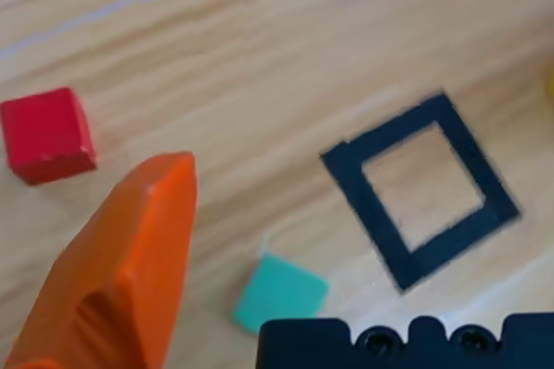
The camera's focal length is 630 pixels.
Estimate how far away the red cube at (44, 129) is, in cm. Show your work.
Physical span: about 5.3 cm
Opposite edges: (36, 93), (57, 181)
Apparent span = sqrt((57 - 36)^2 + (181 - 93)^2) = 90 px
Depth = focal length * physical span / apparent span = 630 * 5.3 / 90 = 37.1 cm
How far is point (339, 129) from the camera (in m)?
0.421
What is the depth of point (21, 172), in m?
0.349
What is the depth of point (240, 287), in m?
0.377
